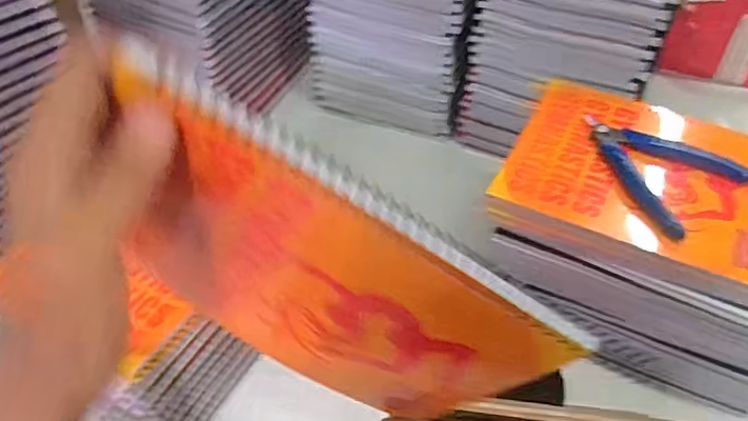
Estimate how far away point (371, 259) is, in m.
0.259
